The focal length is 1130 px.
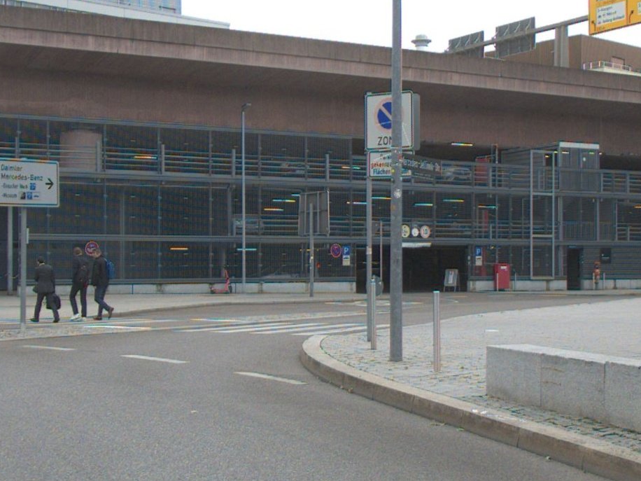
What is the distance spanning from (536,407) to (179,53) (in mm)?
43310

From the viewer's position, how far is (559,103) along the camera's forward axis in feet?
218

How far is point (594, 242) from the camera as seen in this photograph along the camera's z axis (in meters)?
63.2

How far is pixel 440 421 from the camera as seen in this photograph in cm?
1087

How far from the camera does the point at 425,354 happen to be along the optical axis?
15396mm

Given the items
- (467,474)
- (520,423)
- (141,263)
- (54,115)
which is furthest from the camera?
(54,115)

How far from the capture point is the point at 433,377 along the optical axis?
12.8 metres

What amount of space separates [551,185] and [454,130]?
6.62 metres

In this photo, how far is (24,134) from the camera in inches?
2230

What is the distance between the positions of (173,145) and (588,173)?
23020mm

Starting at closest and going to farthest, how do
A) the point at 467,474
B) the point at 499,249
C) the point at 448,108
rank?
the point at 467,474 < the point at 499,249 < the point at 448,108

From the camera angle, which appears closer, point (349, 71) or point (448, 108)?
point (349, 71)

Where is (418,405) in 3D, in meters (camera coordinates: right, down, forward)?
(0.99, 1.59, 11.42)

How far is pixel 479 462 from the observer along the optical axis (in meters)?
8.79

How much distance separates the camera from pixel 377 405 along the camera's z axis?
39.2 feet

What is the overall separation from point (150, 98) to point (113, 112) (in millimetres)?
2004

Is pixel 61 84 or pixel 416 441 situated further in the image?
pixel 61 84

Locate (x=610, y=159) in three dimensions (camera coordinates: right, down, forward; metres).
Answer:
(18.79, -4.99, 73.46)

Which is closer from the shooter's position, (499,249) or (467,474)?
(467,474)

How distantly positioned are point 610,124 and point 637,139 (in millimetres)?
2430

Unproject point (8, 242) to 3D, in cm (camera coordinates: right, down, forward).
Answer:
(-1324, 9, 4769)

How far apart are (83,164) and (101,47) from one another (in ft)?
17.4

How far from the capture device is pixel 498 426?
10.0 m
